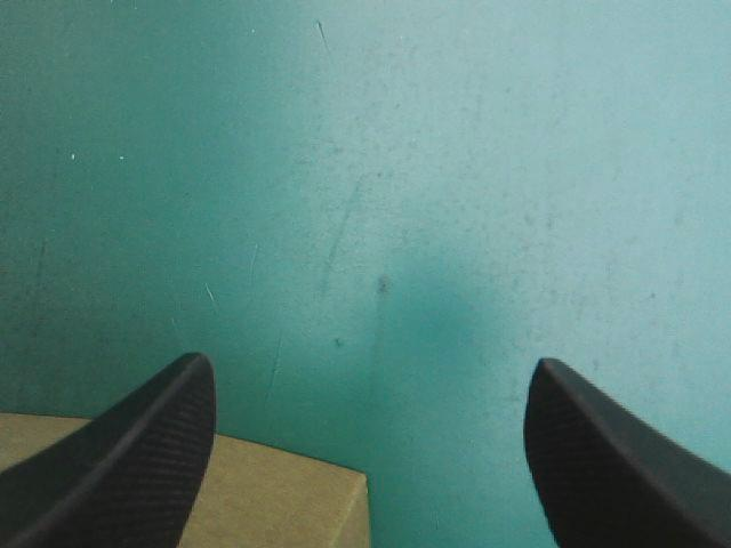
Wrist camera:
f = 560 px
<question>How far from the camera would you say pixel (222, 328) is?
Options: 174 millimeters | 307 millimeters</question>
<answer>307 millimeters</answer>
<question>pixel (19, 53) further than 410 millimeters from cam
Options: Yes | No</question>
<answer>No</answer>
<question>Depth to pixel (700, 263), please.
Options: 146 millimeters | 532 millimeters | 278 millimeters</question>
<answer>278 millimeters</answer>
<question>Depth reading at pixel (401, 172)?
Options: 297 millimeters | 425 millimeters | 609 millimeters</question>
<answer>297 millimeters</answer>
<question>Can you tell if pixel (234, 284) is more than 400 millimeters away from the camera?
Options: No | Yes</question>
<answer>No</answer>
<question>What depth does the camera see pixel (475, 143) at?
Options: 643 millimeters | 293 millimeters</question>
<answer>293 millimeters</answer>
<question>What is the direct line distance between pixel (475, 143) and pixel (263, 42)?
Options: 127 millimeters | 89 millimeters</question>
<answer>127 millimeters</answer>
